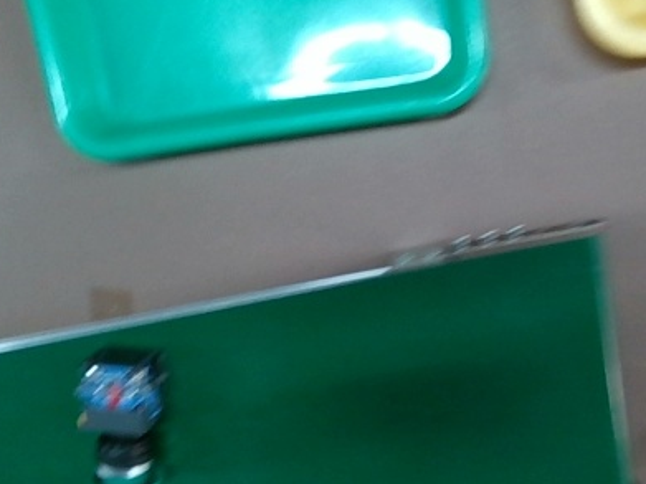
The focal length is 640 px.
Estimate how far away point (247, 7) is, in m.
0.373
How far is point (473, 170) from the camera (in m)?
0.389
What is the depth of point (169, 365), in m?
0.353
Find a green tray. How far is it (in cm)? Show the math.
Location: (194, 28)
Opposite edges: (35, 34), (484, 34)
Apparent span = 484 - 35 = 449 px
Physical span ≈ 25.5 cm
Depth = focal length * physical span / apparent span = 640 * 25.5 / 449 = 36.3 cm
